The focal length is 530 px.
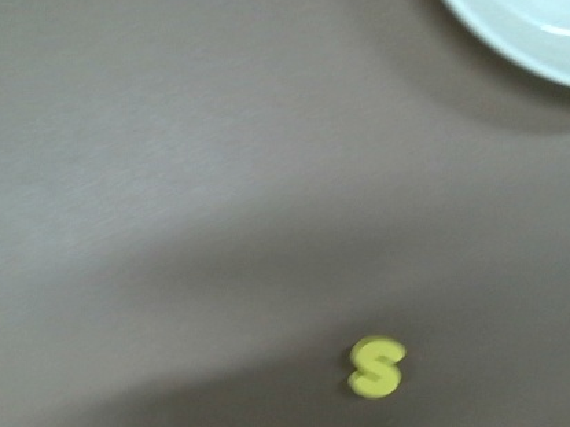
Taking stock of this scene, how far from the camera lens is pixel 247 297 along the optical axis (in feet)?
0.738

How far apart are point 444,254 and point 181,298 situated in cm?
11.6

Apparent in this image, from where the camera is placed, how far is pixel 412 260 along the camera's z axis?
234 mm

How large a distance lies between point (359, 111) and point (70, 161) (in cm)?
12.2

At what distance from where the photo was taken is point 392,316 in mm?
233

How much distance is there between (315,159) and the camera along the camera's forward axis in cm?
22.9

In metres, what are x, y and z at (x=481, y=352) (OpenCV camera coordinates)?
(0.088, 0.063, 0.239)

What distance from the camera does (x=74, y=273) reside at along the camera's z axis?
215mm

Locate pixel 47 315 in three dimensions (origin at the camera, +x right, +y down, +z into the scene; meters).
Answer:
(-0.099, 0.042, 0.214)

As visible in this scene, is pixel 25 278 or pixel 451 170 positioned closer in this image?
pixel 25 278

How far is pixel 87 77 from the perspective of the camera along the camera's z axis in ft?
0.710

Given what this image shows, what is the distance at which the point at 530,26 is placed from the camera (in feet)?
0.762

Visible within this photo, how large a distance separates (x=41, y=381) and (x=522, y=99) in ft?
0.785

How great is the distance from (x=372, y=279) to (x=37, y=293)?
0.142 meters

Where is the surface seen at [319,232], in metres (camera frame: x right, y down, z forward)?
(0.014, 0.009, 0.229)

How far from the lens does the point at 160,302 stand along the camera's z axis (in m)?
0.220

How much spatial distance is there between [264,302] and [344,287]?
3.5 centimetres

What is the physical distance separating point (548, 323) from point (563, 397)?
0.036 metres

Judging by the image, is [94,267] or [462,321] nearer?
[94,267]

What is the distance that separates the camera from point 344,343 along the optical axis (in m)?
0.231

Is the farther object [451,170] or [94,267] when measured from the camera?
[451,170]
